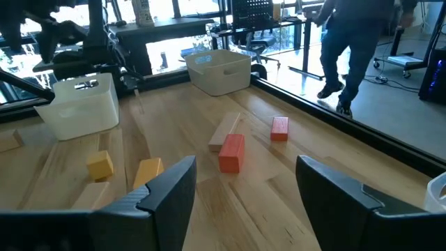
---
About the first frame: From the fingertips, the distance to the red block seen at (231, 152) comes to 22.0 cm.
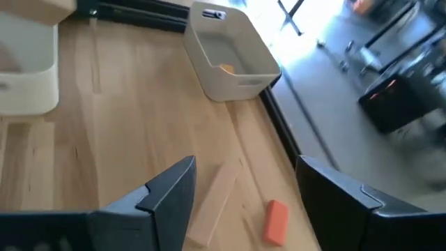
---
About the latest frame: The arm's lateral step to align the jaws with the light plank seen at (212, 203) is 3.1 cm left.
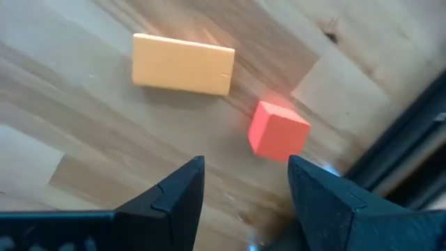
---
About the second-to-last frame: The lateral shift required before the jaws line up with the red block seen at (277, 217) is 6.3 cm right.
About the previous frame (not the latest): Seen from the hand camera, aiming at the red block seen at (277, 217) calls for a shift down.
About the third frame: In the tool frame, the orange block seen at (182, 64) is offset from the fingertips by 3.9 cm left, 4.2 cm up and 5.0 cm forward.
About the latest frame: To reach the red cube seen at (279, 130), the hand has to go right.
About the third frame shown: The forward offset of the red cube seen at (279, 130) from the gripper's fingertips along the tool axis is 3.9 cm.
